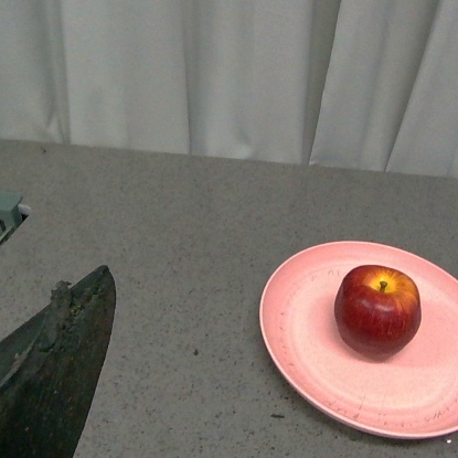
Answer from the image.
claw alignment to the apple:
right 0.096 m, down 0.196 m
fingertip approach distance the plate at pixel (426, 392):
0.169 m
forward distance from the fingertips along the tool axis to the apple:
0.201 m
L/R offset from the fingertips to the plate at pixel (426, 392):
right 0.142 m
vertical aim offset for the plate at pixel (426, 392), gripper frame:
down 0.272 m
